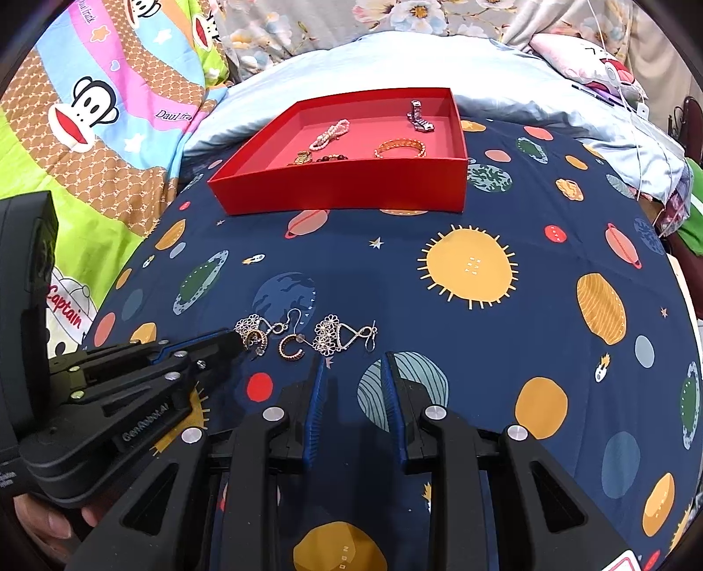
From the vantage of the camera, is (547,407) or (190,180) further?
(190,180)

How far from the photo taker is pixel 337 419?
5.40 inches

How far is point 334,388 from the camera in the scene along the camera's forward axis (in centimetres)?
14.8

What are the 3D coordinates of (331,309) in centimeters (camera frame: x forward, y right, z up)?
(17.7, -1.4, -0.9)

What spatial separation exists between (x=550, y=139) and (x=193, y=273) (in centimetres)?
48.1

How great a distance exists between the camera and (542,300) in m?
0.146

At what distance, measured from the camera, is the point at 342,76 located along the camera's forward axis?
1.497 feet

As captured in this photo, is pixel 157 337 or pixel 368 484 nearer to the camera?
pixel 368 484

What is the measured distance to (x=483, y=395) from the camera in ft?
0.415

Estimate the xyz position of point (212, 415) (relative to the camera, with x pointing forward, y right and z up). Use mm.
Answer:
(150, -93, -79)

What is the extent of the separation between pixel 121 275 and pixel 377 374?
0.369 m

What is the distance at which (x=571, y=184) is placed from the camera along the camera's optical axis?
0.203 m

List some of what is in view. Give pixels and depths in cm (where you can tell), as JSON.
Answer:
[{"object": "box", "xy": [343, 185], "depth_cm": 20.5}, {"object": "white pillow", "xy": [352, 66], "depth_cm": 52.7}, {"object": "cartoon-print blanket", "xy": [101, 110]}]

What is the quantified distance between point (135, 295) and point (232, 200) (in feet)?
0.528

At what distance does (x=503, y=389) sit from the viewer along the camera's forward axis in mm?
125

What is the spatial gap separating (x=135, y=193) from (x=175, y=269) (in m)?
0.295

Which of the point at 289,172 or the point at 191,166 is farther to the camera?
the point at 191,166

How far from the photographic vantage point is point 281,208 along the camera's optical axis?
24.5cm
